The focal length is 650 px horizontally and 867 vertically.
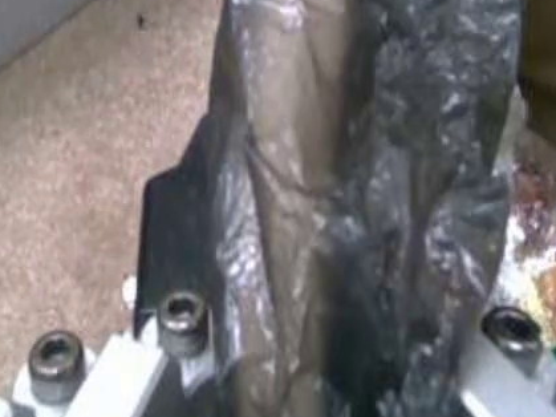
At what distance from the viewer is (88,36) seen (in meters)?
0.513

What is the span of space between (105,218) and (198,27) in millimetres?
161

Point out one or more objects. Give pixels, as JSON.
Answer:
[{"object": "dark bag liner", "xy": [370, 47]}]

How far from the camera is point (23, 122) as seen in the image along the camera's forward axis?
0.469 metres

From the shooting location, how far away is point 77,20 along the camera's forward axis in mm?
515

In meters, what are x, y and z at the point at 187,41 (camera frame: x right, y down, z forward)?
(-0.077, -0.106, 0.539)

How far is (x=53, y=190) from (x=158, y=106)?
99mm

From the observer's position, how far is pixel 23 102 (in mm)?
475

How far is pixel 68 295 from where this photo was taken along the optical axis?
1.421ft

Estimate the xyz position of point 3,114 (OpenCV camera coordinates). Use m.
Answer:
(-0.209, -0.053, 0.467)

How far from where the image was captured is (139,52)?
522 millimetres

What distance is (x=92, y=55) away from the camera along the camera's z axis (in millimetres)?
507

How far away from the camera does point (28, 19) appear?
0.461 m
